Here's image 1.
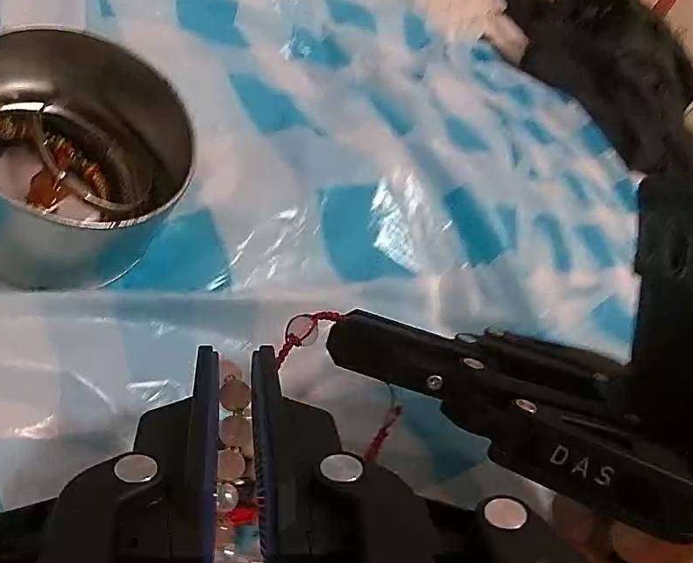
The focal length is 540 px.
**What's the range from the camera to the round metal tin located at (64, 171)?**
Looks like 0.178 metres.

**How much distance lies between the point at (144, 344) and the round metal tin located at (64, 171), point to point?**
Estimated: 0.072 metres.

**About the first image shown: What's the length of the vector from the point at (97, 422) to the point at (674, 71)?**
About 1.355 metres.

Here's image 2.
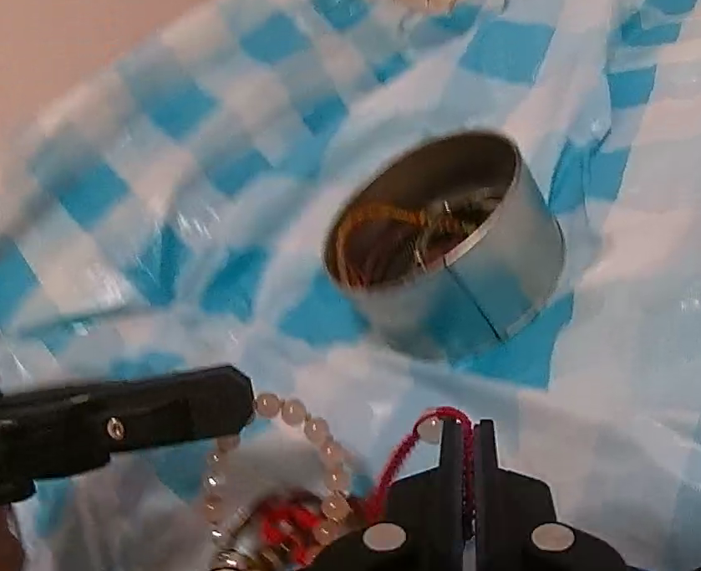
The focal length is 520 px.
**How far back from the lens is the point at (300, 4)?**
0.476 metres from the camera.

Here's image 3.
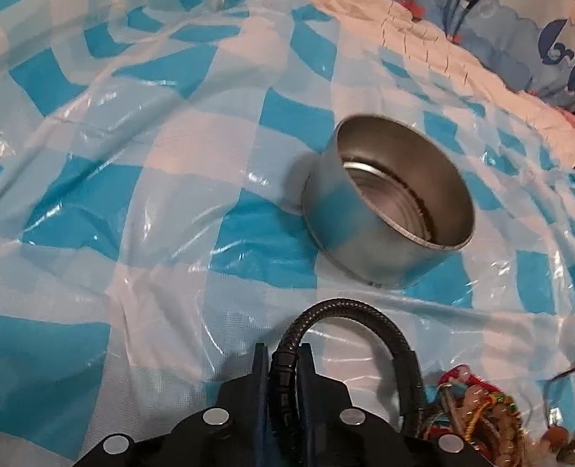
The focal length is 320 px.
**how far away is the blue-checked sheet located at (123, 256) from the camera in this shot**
Depth: 0.142 metres.

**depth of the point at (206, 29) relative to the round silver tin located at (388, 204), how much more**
The point at (206, 29) sits 0.049 metres further back.

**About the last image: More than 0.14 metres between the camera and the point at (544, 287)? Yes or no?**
Yes

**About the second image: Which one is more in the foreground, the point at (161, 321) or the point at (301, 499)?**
The point at (301, 499), I think.

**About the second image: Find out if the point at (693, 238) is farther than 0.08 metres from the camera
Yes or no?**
Yes

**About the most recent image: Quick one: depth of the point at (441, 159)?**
Roughly 0.194 metres from the viewpoint.

